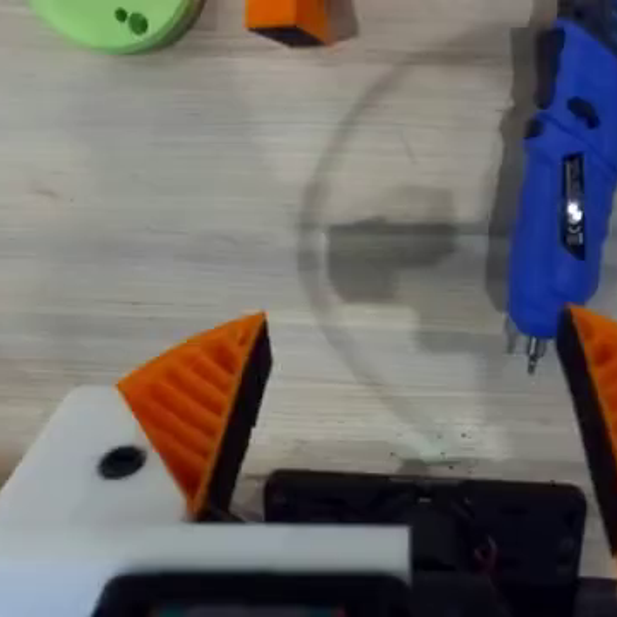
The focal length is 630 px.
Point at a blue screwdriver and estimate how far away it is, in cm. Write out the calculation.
Position in the image: (595, 43)
Opposite edges: (523, 176), (616, 189)
Apparent span = sqrt((616 - 523)^2 + (189 - 176)^2) = 94 px
Real span ≈ 4.5 cm
Depth = focal length * real span / apparent span = 630 * 4.5 / 94 = 30.2 cm
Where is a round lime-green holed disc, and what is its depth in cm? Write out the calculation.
Position in the image: (124, 26)
Opposite edges: (52, 26), (187, 26)
Apparent span = 187 - 52 = 135 px
Real span ≈ 6.4 cm
Depth = focal length * real span / apparent span = 630 * 6.4 / 135 = 29.9 cm
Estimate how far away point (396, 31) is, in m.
0.318
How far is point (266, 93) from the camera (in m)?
0.330
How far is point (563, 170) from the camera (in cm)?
29.4
